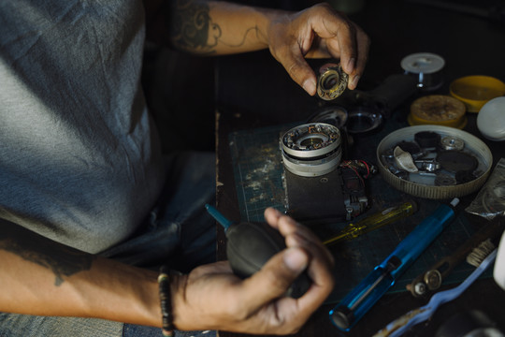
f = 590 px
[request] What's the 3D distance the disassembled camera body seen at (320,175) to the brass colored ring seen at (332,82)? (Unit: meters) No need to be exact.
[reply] My estimate is 0.12 m.
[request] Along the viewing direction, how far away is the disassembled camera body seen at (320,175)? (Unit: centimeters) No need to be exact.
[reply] That's 58 cm.
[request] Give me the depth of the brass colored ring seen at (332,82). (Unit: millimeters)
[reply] 642 mm, roughly.
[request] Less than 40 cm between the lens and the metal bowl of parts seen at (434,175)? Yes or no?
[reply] No.
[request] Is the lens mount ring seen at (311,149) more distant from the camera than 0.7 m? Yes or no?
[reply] No.
